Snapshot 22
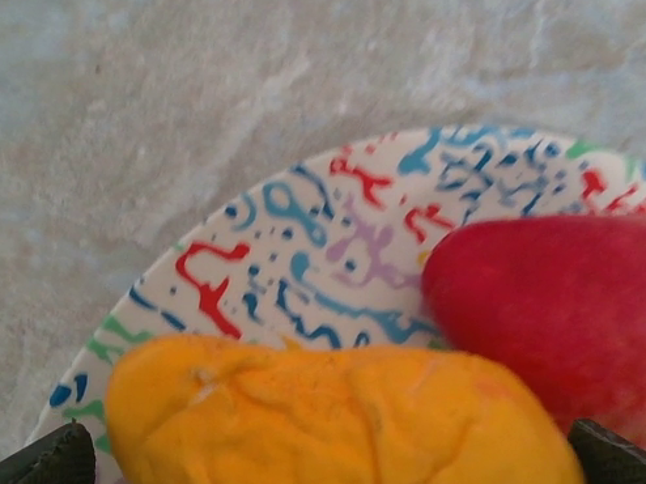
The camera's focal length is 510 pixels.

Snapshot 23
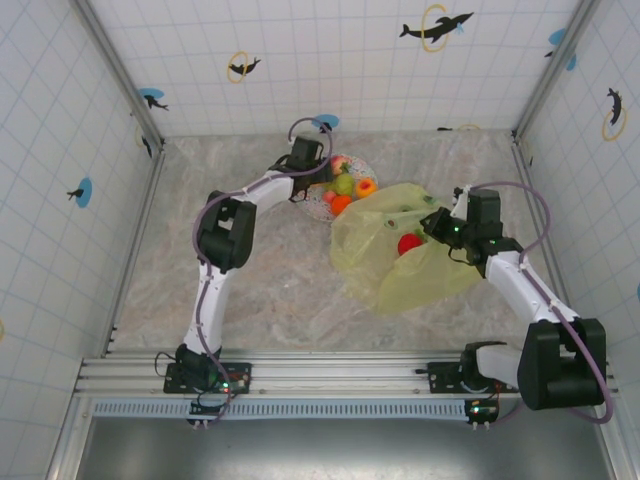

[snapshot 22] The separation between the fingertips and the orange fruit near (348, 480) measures 3.3 cm.
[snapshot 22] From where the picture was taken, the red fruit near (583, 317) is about 9.8 cm away.
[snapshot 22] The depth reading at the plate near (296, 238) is 13.2 cm.
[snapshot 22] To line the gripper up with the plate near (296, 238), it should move 0.8 cm to the left and 2.0 cm up.
